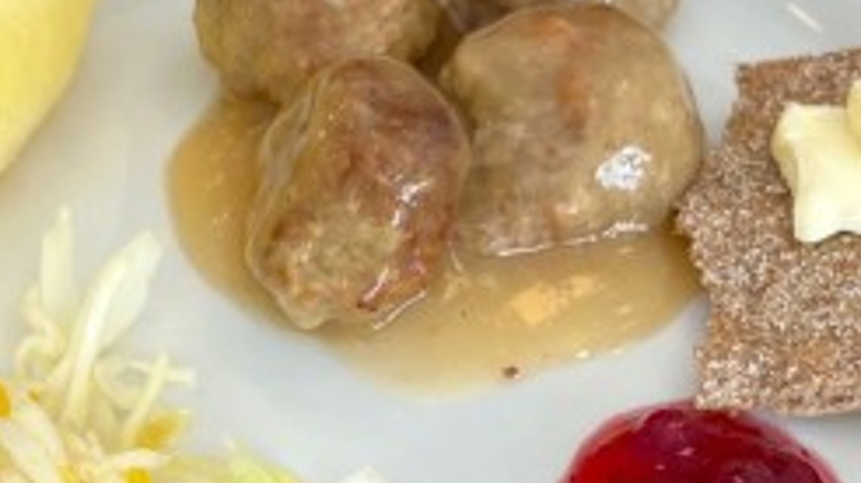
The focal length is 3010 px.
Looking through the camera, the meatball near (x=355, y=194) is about 0.413 metres away.
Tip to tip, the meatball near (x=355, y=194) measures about 0.039 metres.
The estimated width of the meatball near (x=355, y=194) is 0.028 metres.
